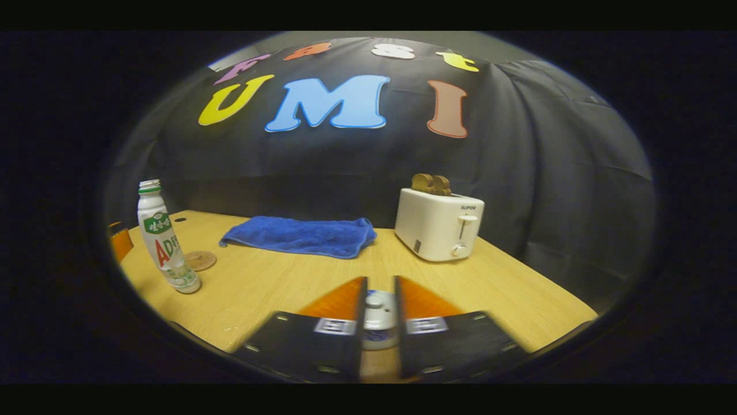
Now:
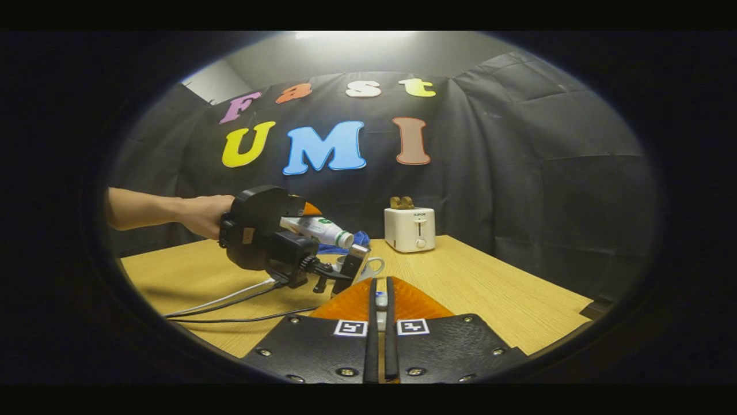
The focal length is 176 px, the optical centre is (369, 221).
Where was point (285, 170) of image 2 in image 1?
[269, 126]
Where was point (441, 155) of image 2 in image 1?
[479, 132]
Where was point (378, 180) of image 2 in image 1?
[396, 149]
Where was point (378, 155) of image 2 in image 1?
[403, 117]
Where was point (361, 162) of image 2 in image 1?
[379, 121]
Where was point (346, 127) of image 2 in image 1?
[365, 80]
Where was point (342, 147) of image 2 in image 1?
[355, 101]
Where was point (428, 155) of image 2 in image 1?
[465, 129]
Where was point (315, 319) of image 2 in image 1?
on the gripper
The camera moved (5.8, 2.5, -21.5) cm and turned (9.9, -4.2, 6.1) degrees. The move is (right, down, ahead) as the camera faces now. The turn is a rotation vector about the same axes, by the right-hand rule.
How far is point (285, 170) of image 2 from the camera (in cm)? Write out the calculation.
In image 1: (269, 126)
Lens distortion: too large to triangulate
Depth ~ 65.8 cm
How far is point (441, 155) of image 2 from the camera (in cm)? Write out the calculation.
In image 1: (479, 132)
Lens distortion: too large to triangulate
Depth ~ 66.3 cm
